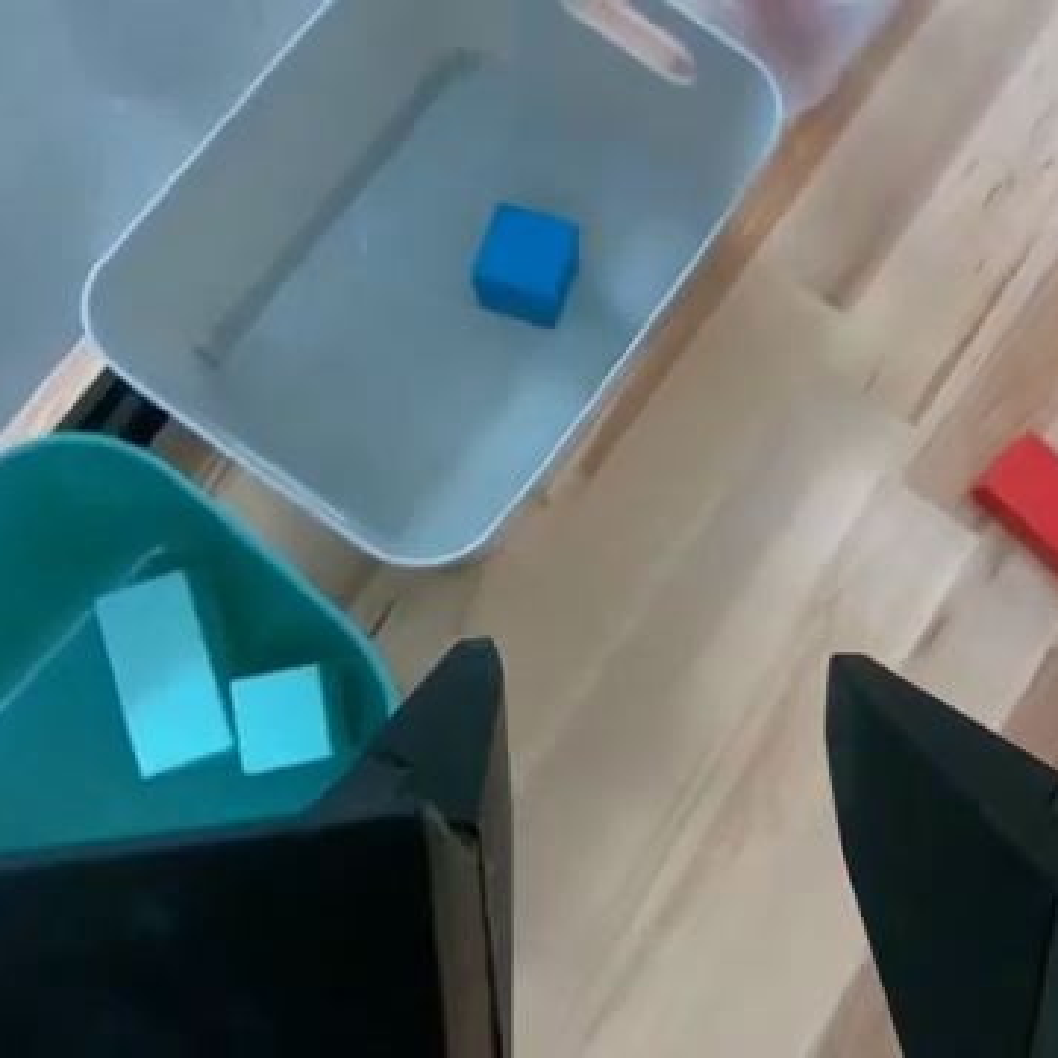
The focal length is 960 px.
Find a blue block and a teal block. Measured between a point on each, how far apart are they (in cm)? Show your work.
Blue block: at (527, 245), depth ≈ 33.3 cm
Teal block: at (151, 618), depth ≈ 30.5 cm
Gap in the image plane ≈ 17.4 cm
Depth gap = 33.3 − 30.5 = 2.8 cm
Distance = √(gap in the image plane² + depth gap²) = √(17.4² + 2.8²) = 17.6 cm
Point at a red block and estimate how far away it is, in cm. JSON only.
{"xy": [1038, 498], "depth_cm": 35.2}
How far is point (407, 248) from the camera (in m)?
0.359
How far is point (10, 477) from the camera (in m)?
0.266
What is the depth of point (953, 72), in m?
0.393
